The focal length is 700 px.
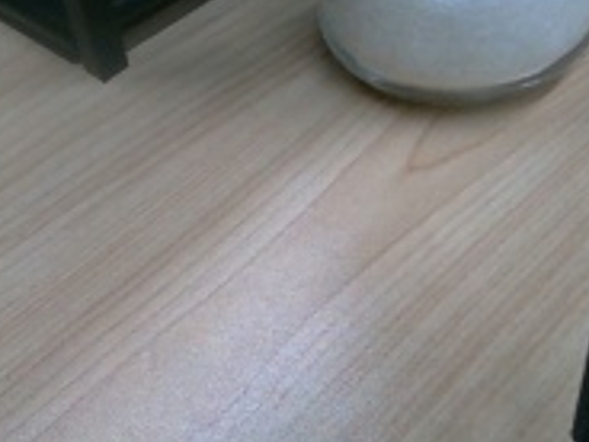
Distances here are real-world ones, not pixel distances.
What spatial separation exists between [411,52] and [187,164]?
64 mm

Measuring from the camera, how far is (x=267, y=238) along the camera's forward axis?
0.548ft

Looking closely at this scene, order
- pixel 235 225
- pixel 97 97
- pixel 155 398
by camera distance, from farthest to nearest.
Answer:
pixel 97 97, pixel 235 225, pixel 155 398

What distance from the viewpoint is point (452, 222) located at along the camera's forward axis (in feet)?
0.554

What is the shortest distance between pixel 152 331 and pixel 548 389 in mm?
79

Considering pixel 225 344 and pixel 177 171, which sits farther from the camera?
pixel 177 171

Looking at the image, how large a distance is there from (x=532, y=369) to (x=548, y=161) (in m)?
0.060

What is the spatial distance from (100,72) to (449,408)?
142 millimetres

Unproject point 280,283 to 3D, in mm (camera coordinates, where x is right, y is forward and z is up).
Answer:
(-4, 157, -14)

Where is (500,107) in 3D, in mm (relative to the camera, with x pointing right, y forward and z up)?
(53, 197, 29)

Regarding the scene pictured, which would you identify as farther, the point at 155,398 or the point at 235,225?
the point at 235,225

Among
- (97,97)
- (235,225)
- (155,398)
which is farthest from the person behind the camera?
(97,97)

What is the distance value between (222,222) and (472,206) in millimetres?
58

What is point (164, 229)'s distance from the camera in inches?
6.70

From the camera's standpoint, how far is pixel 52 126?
20.1 cm

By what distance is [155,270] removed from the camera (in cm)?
16.1

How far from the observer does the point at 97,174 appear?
186mm

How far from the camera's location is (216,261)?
0.163m

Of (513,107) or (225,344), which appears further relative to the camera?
(513,107)

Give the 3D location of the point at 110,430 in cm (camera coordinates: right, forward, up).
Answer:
(-3.7, 13.2, -4.2)

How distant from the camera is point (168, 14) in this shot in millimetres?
234

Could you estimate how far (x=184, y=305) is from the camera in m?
0.154

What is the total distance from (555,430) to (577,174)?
69mm
